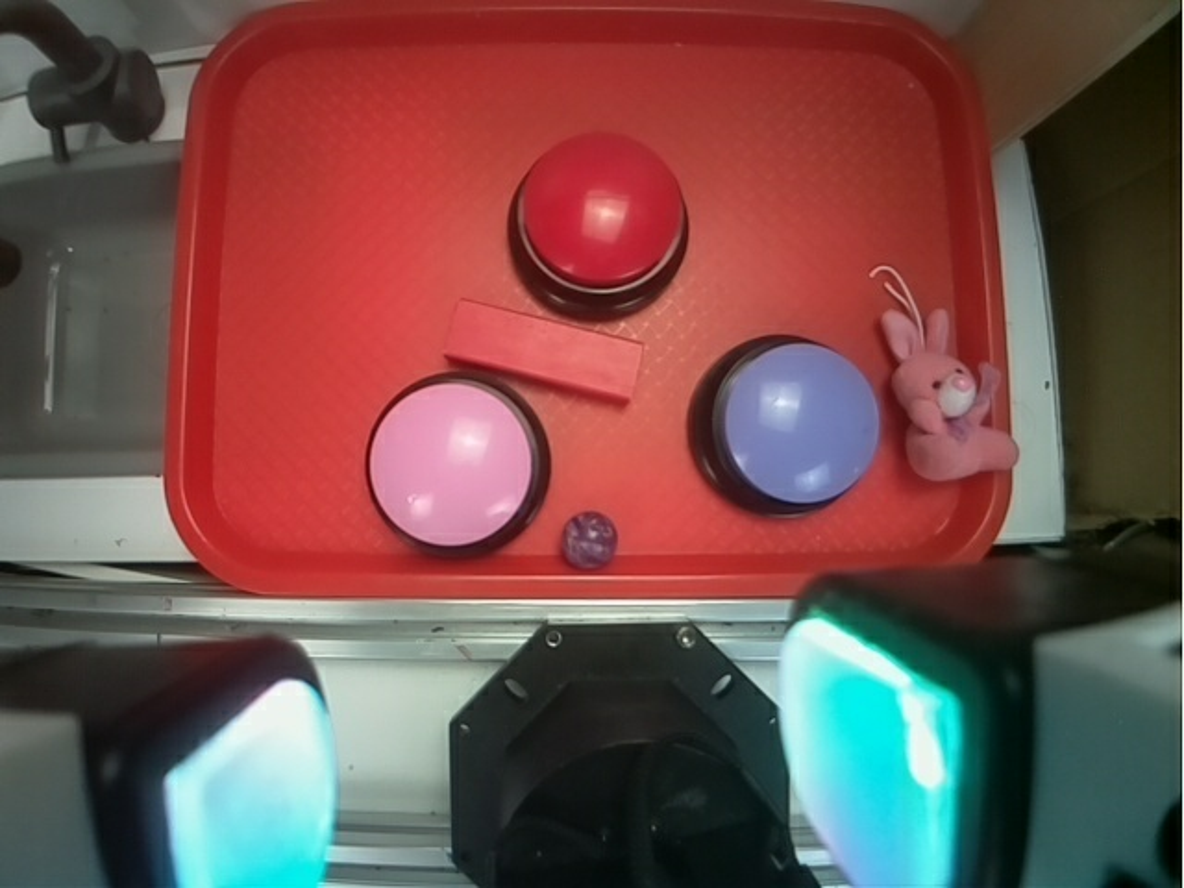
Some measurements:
Input: What's the actual width across the red button? Use m.
Output: Approximately 0.073 m
Input: Work out how far the tray is from the camera's viewpoint. Use m.
Output: Approximately 0.305 m
Input: How far away does the red button sit from the point where this was shot? Use m.
Output: Approximately 0.265 m
